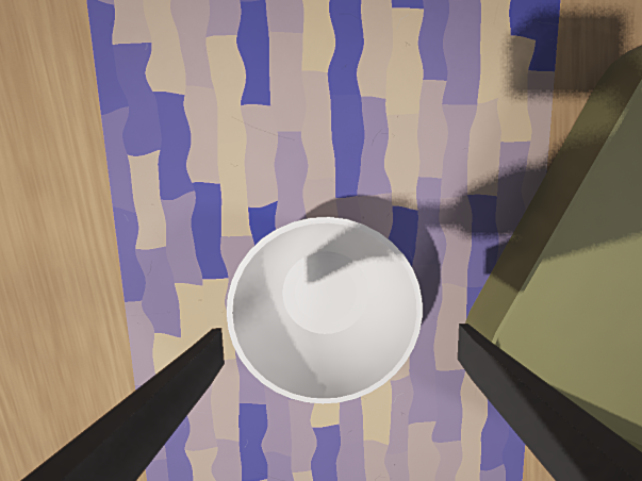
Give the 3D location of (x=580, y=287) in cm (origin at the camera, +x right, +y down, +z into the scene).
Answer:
(17.6, 3.2, 21.6)

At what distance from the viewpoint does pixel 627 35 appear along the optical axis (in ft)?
0.645

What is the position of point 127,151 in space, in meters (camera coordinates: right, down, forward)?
(-0.116, -0.054, 0.211)

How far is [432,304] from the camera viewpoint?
0.223m

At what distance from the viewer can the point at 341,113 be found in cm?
20.5

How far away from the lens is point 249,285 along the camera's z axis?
0.196m

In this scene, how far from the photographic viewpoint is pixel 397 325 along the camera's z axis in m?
0.199

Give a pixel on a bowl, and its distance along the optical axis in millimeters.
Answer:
(324,310), 220 millimeters

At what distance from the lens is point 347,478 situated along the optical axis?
0.244 metres

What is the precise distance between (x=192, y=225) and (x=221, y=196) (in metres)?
0.027

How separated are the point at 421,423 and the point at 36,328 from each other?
0.268 meters

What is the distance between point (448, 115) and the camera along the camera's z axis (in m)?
0.204

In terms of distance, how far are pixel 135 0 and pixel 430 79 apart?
17.6 centimetres

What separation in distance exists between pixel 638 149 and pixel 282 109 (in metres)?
0.226

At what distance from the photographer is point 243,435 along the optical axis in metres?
0.240
